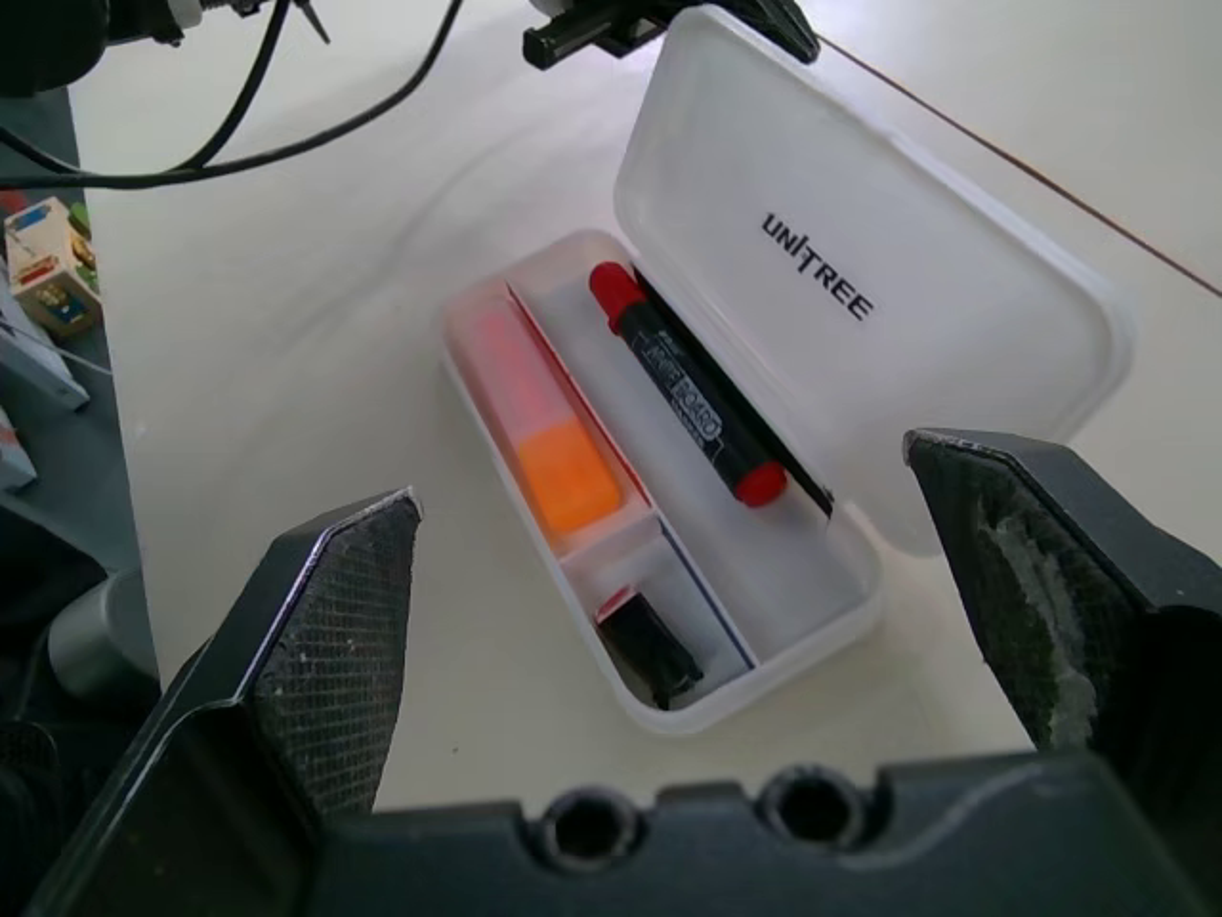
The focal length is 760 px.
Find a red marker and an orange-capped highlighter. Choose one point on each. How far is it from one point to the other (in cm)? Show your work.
Red marker: pixel (753, 476), depth ≈ 24.3 cm
Orange-capped highlighter: pixel (566, 478), depth ≈ 25.1 cm
Difference in the image plane ≈ 6.1 cm
Depth difference = 25.1 - 24.3 = 0.8 cm
Distance = √(difference in the image plane² + depth difference²) = √(6.1² + 0.8²) = 6.2 cm
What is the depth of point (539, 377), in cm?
27.6
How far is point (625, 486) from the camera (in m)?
0.253
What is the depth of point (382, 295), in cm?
33.3
